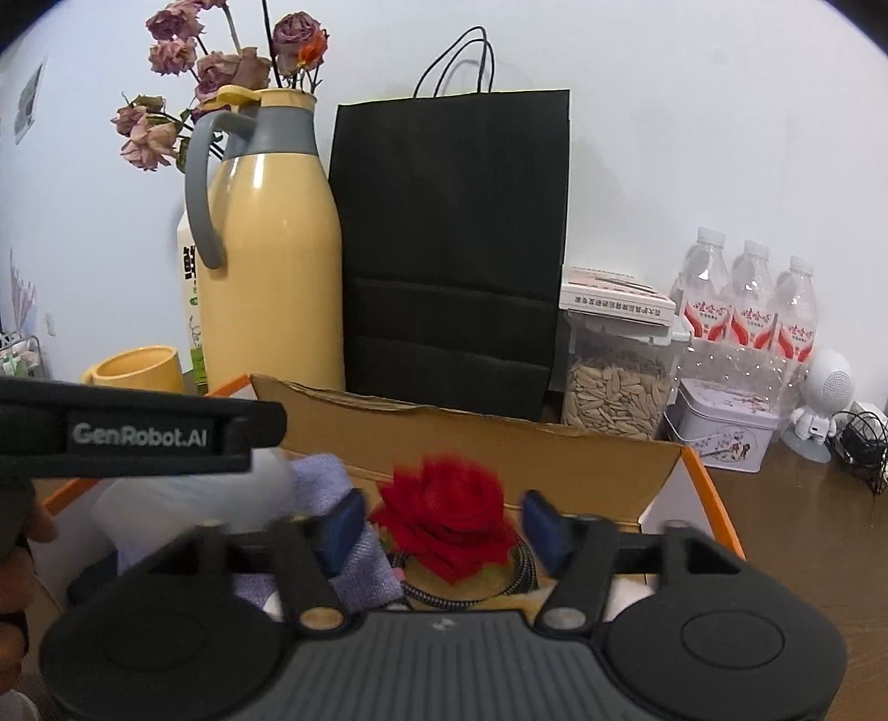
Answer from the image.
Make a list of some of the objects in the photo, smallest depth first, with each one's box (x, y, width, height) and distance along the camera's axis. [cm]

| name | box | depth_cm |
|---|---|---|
| purple towel | [291, 454, 112, 158] | 18.5 |
| yellow thermos jug | [185, 85, 160, 305] | 27.6 |
| yellow mug | [82, 346, 103, 47] | 30.0 |
| small white box | [559, 266, 116, 61] | 30.6 |
| dried pink rose | [120, 115, 58, 56] | 30.7 |
| small white box | [664, 379, 115, 94] | 32.3 |
| plastic container with seeds | [562, 312, 128, 128] | 35.0 |
| clear plastic bottle | [728, 240, 47, 109] | 35.5 |
| black paper bag | [330, 90, 239, 330] | 36.2 |
| clear plastic bottle | [670, 227, 60, 114] | 37.1 |

